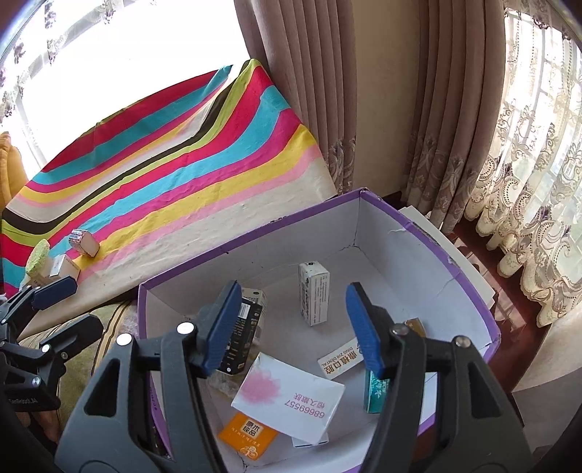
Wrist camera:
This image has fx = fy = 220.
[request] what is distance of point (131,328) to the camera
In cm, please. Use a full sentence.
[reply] Point (131,328) has a depth from the camera of 17.8 centimetres.
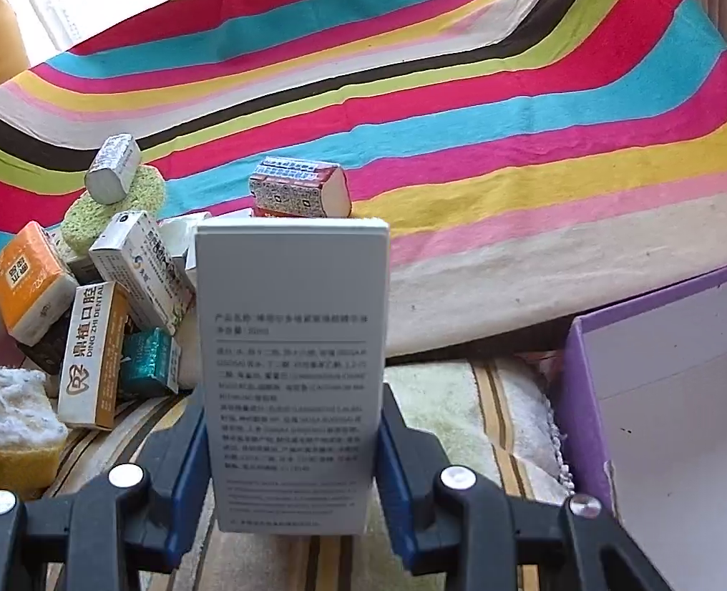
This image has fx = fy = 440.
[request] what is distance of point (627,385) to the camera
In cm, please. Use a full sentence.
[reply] Point (627,385) has a depth from the camera of 17.6 centimetres.
